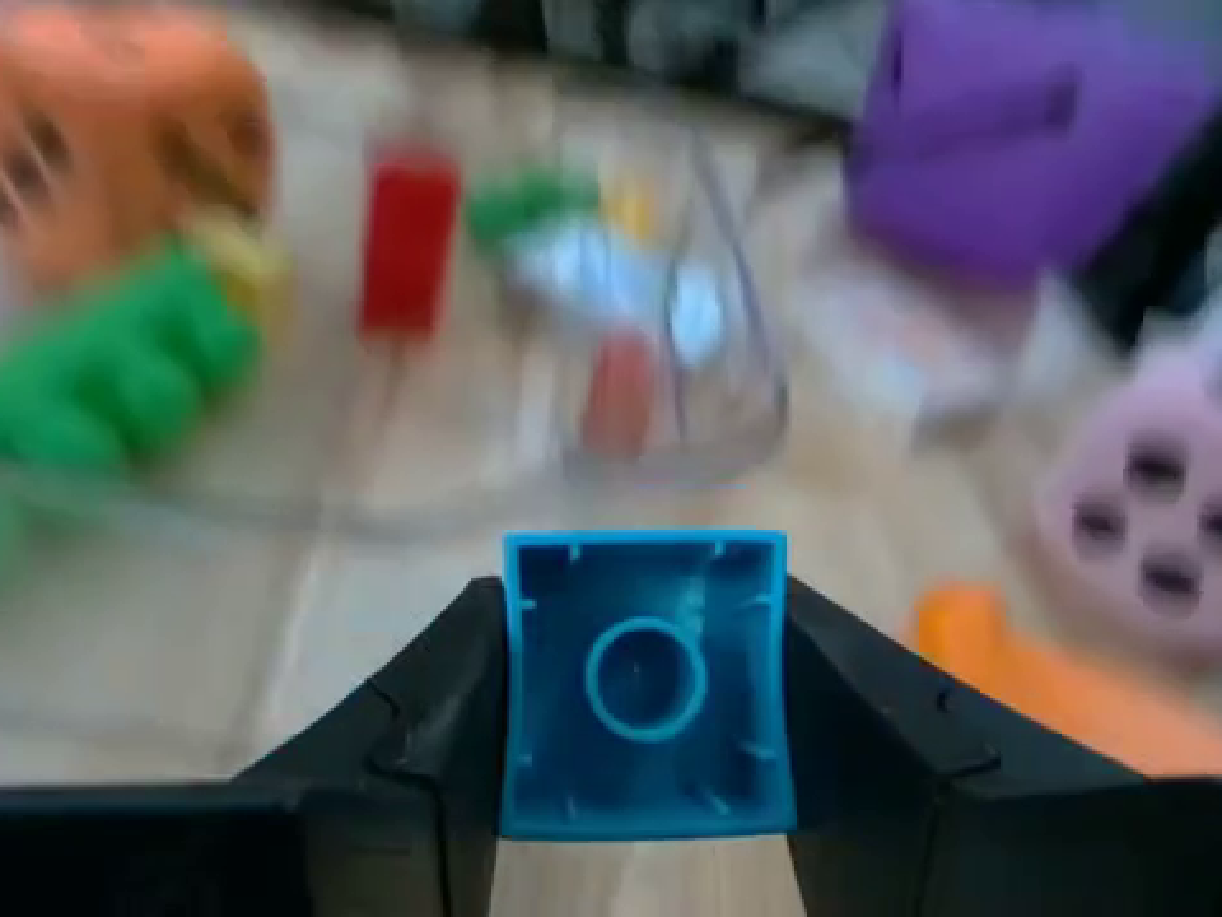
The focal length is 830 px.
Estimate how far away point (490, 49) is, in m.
0.606
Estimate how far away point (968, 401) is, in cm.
34.5
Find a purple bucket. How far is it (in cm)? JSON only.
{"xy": [1037, 110], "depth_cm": 39.0}
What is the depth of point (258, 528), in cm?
22.9
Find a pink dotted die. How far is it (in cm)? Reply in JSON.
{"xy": [1205, 487], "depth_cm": 24.6}
